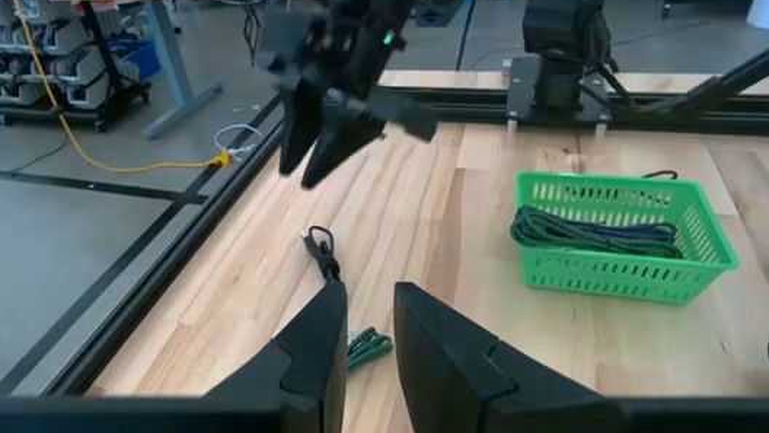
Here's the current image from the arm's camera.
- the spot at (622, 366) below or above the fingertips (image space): Below.
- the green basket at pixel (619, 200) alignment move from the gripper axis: Right 26.2 cm, down 7.4 cm.
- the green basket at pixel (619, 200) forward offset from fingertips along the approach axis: 32.8 cm.
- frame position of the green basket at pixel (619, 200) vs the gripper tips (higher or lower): Higher.
